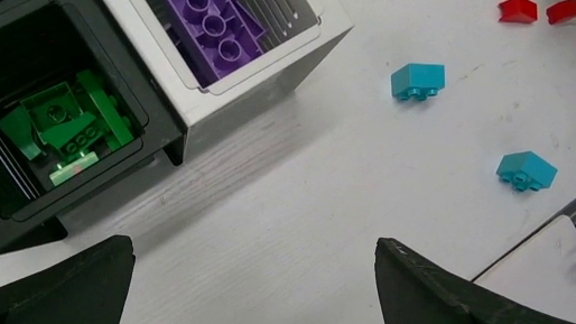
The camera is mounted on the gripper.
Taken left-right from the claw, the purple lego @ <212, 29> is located 2.7 cm to the left.
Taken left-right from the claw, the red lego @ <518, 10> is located 22.8 cm to the right.
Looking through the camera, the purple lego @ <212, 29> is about 25.3 cm away.
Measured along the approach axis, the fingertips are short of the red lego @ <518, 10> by 29.6 cm.
